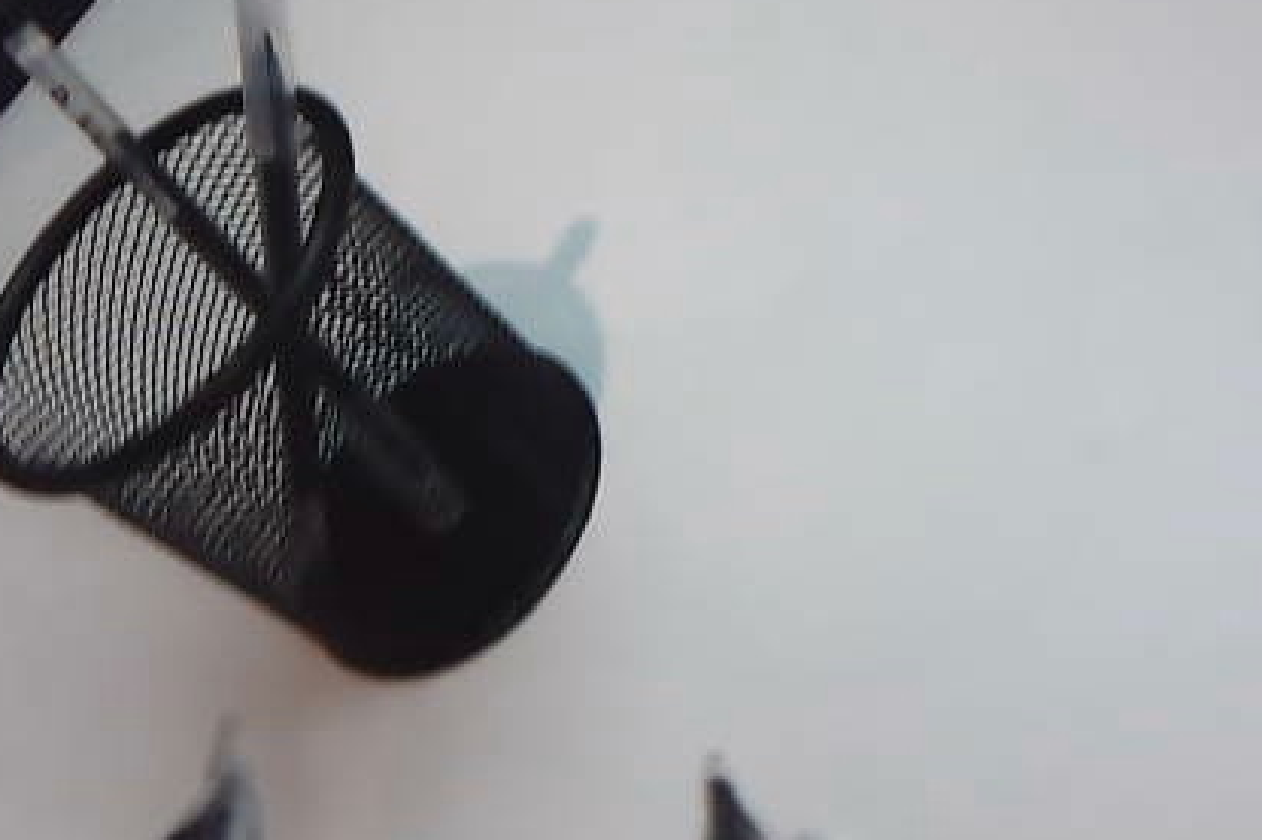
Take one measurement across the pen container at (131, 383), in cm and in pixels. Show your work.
True span: about 12.9 cm
Edges: (47, 228), (587, 517)
Apparent span = sqrt((587 - 47)^2 + (517 - 228)^2) = 612 px
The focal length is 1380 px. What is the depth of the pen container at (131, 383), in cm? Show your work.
Depth = focal length * true span / apparent span = 1380 * 12.9 / 612 = 29.1 cm
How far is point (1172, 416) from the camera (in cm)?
24.5
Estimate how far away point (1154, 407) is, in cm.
24.7
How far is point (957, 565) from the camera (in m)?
0.249
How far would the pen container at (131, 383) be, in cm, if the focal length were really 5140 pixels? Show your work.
Depth = focal length * true span / apparent span = 5140 * 12.9 / 612 = 108.3 cm
